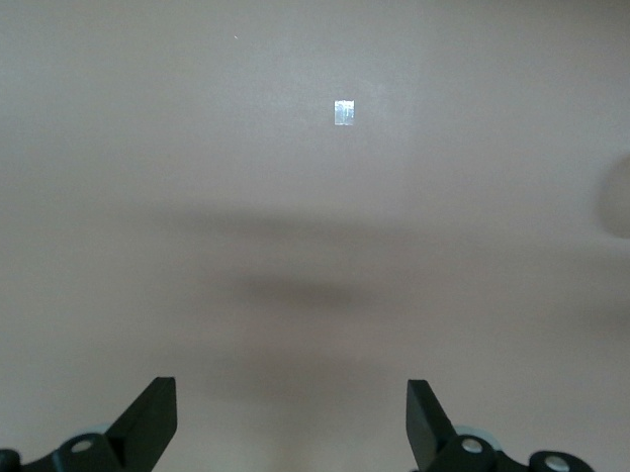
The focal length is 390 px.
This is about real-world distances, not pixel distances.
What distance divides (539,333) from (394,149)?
35.0 cm

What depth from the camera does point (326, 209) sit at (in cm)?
53.4

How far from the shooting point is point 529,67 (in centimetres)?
48.9

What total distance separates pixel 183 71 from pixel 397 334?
46.3 centimetres

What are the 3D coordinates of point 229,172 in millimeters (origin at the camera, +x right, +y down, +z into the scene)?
(-114, -85, 522)

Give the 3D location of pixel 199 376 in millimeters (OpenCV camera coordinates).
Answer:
(-176, 214, 594)

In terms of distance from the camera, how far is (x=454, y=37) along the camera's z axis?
18.97 inches

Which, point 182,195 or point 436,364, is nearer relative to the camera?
point 182,195

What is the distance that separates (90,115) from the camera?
50.6 cm

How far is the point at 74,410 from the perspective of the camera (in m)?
0.611

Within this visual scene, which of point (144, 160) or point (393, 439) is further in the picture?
point (393, 439)

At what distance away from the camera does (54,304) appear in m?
0.569

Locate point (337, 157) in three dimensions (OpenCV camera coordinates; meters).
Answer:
(0.029, -0.104, 0.517)

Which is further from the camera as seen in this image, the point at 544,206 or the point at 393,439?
the point at 393,439

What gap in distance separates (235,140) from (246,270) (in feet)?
0.584

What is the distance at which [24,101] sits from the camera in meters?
0.502

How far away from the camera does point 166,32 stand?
0.484 metres

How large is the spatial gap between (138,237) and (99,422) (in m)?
0.318

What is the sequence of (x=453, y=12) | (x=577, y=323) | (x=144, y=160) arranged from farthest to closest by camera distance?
(x=577, y=323), (x=144, y=160), (x=453, y=12)

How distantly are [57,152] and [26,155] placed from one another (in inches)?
1.61

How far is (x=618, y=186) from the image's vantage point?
1.716 feet

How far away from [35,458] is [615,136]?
984mm

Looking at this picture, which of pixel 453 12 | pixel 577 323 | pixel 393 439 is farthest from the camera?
pixel 393 439
